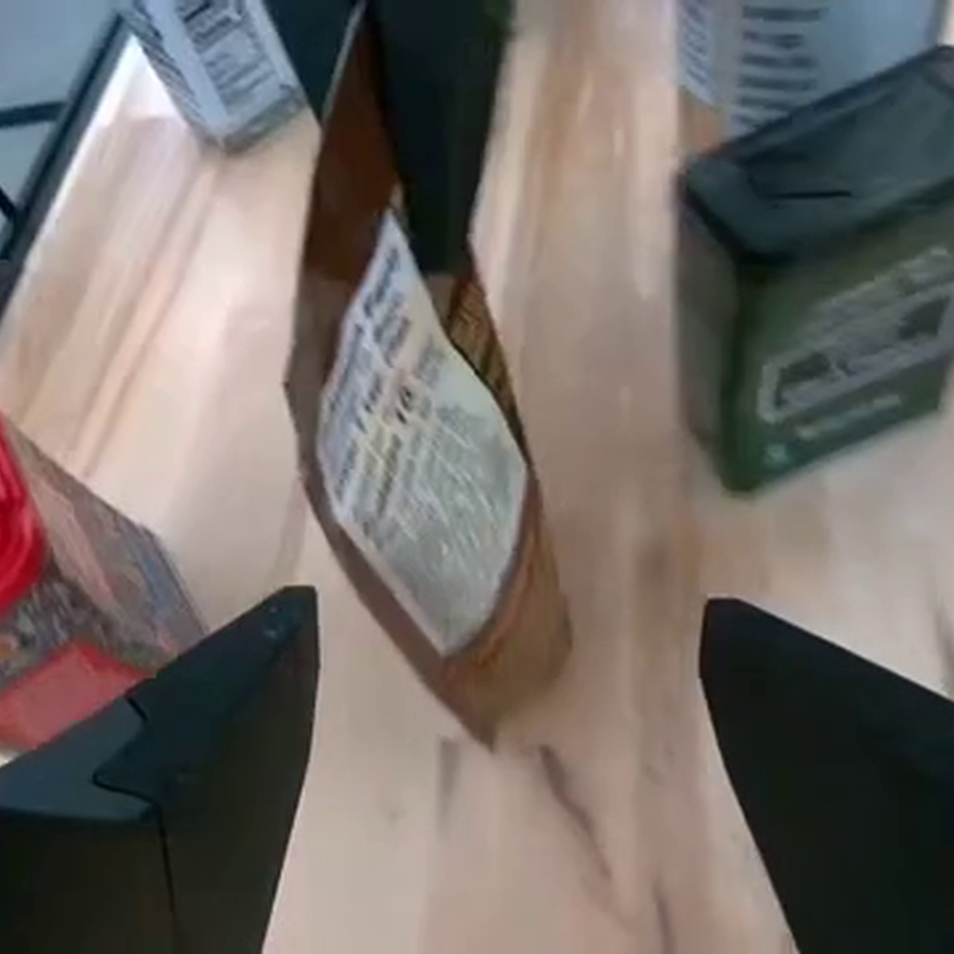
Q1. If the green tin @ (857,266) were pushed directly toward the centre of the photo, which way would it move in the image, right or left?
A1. Left.

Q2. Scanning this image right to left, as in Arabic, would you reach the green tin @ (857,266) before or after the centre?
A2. Before.

